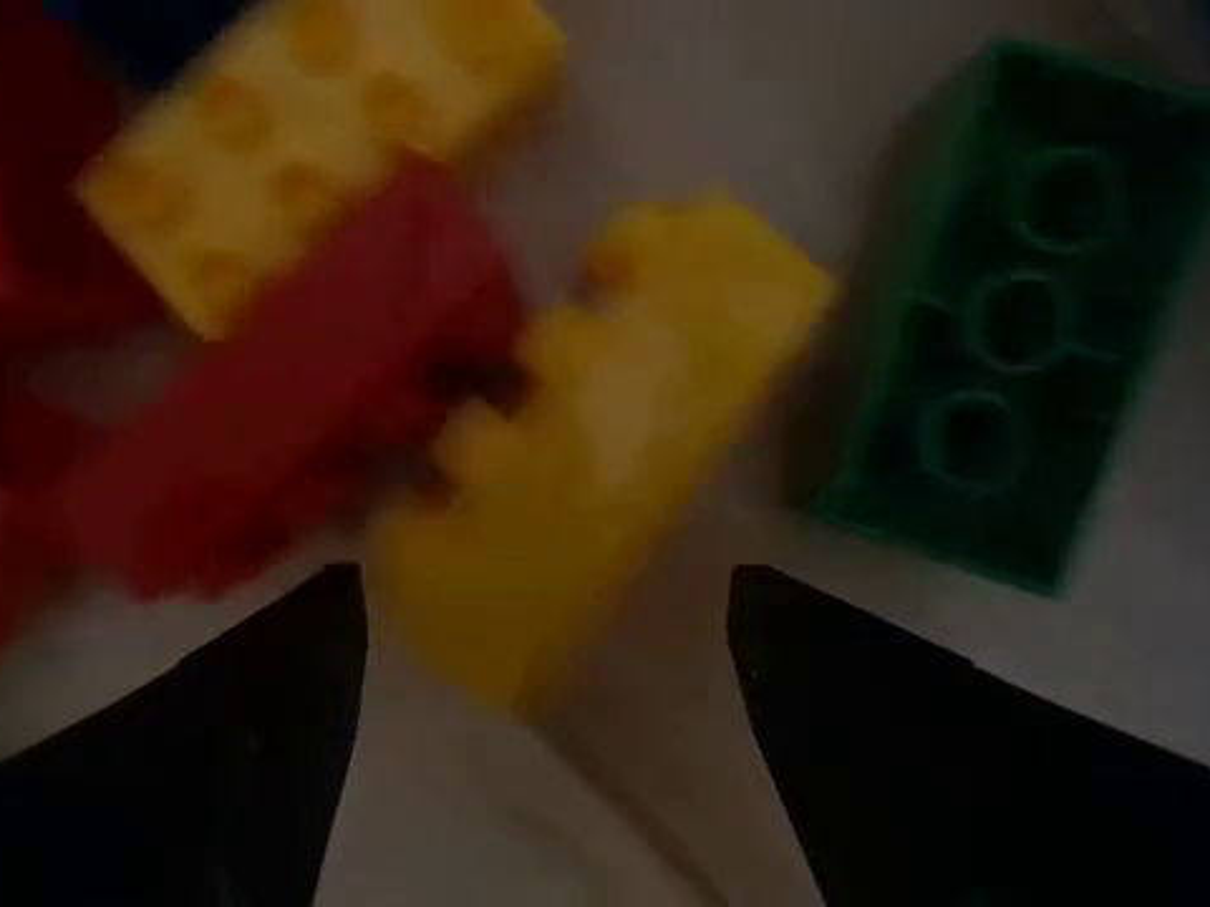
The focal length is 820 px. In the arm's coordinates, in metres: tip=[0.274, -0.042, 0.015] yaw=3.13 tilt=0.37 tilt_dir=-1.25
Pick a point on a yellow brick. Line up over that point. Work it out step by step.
Yellow brick: pixel (591, 432)
Going straight down, the gripper lands at: (567, 603)
Gap right in the image ≈ 0.003 m
Gap up in the image ≈ 0.023 m
Image right, in the arm's axes = (cos(yaw), sin(yaw)) = (cos(3.13), sin(3.13)) = (-1.000, 0.012)
Image up, in the arm's axes = (-sin(yaw), cos(yaw)) = (-0.012, -1.000)
Move = gap right · image right + gap up · image up = 0.003 · (-1.000, 0.012) + 0.023 · (-0.012, -1.000) = (-0.003, -0.023) m
New position = tip + move = (0.274, -0.042) + (-0.003, -0.023) = (0.271, -0.065) m
Distance to move = √((-0.003)² + (-0.023)²) = 0.023 m
Lined up before the move (within 0.02 m)? 0.023 ≥ 0.02, so no
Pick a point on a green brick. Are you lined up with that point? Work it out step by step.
Green brick: pixel (1004, 318)
Going straight down, the gripper lands at: (567, 603)
Gap right in the image ≈ 0.058 m
Gap up in the image ≈ 0.039 m
Image right, in the arm's axes = (cos(yaw), sin(yaw)) = (cos(3.13), sin(3.13)) = (-1.000, 0.012)
Image up, in the arm's axes = (-sin(yaw), cos(yaw)) = (-0.012, -1.000)
Move = gap right · image right + gap up · image up = 0.058 · (-1.000, 0.012) + 0.039 · (-0.012, -1.000) = (-0.058, -0.038) m
New position = tip + move = (0.274, -0.042) + (-0.058, -0.038) = (0.216, -0.080) m
Distance to move = √((-0.058)² + (-0.038)²) = 0.069 m
Lined up (within 0.02 m)? 0.069 ≥ 0.02, so no
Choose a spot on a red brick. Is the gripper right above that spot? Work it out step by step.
Red brick: pixel (286, 432)
Going straight down, the gripper lands at: (567, 603)
Gap right in the image ≈ -0.035 m
Gap up in the image ≈ 0.024 m
Image right, in the arm's axes = (cos(yaw), sin(yaw)) = (cos(3.13), sin(3.13)) = (-1.000, 0.012)
Image up, in the arm's axes = (-sin(yaw), cos(yaw)) = (-0.012, -1.000)
Move = gap right · image right + gap up · image up = -0.035 · (-1.000, 0.012) + 0.024 · (-0.012, -1.000) = (0.035, -0.024) m
New position = tip + move = (0.274, -0.042) + (0.035, -0.024) = (0.309, -0.066) m
Distance to move = √(0.035² + (-0.024)²) = 0.042 m
Lined up (within 0.02 m)? 0.042 ≥ 0.02, so no
